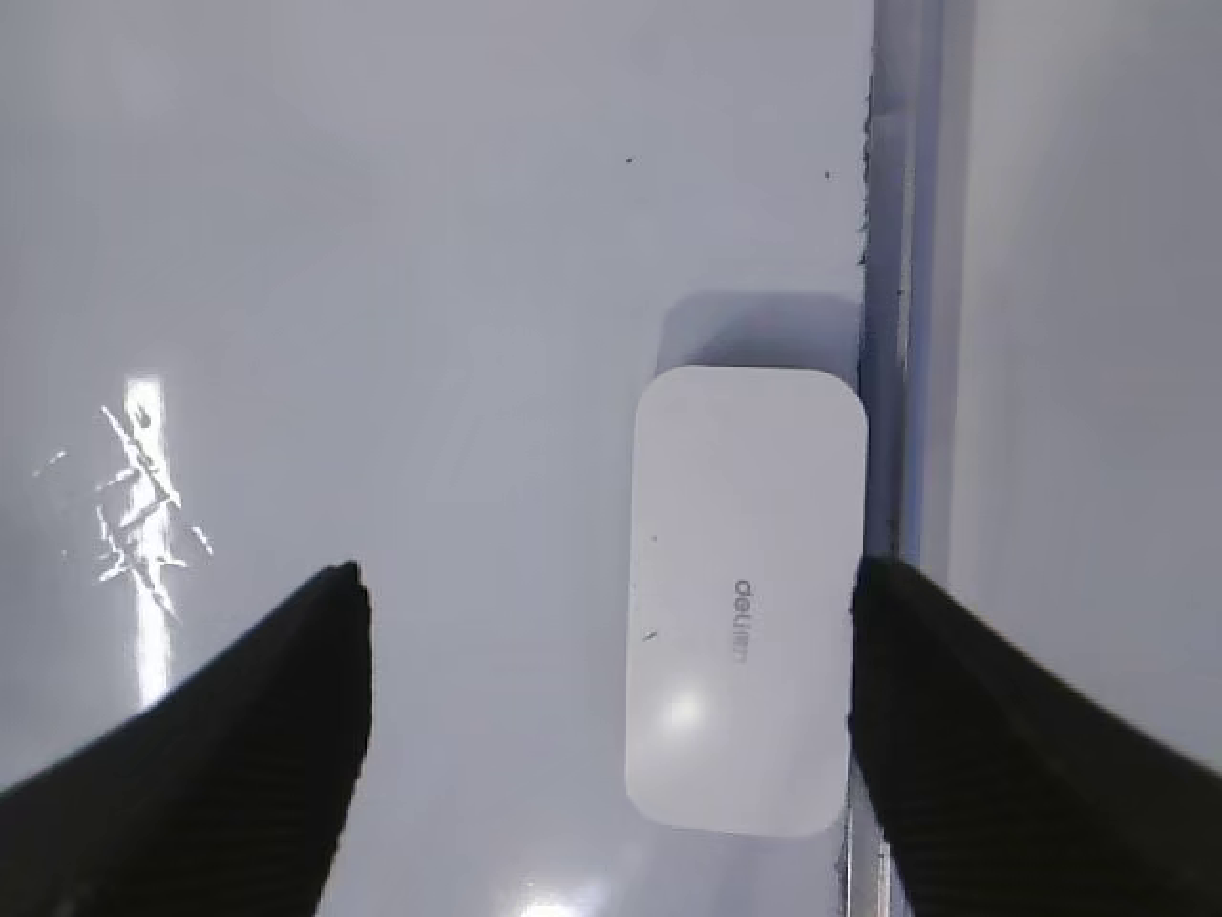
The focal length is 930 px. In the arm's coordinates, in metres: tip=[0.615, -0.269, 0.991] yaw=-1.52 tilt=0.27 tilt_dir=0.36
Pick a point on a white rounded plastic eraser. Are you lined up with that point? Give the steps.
White rounded plastic eraser: at (749, 463)
Where the gripper would land: (637, 435)
Gap right in the picture ≈ 0.029 m
Gap up in the picture ≈ -0.006 m
Picture right, in the arm's axes = (cos(yaw), sin(yaw)) = (cos(-1.52), sin(-1.52)) = (0.051, -0.999)
Picture up, in the arm's axes = (-sin(yaw), cos(yaw)) = (0.999, 0.051)
Move = gap right × picture right + gap up × picture up = 0.029 × (0.051, -0.999) + (-0.006) × (0.999, 0.051) = (-0.005, -0.029) m
New position = tip + move = (0.615, -0.269) + (-0.005, -0.029) = (0.610, -0.298) m
Length of the move = √((-0.005)² + (-0.029)²) = 0.029 m
Lined up (within 0.02 m)? 0.029 ≥ 0.02, so no
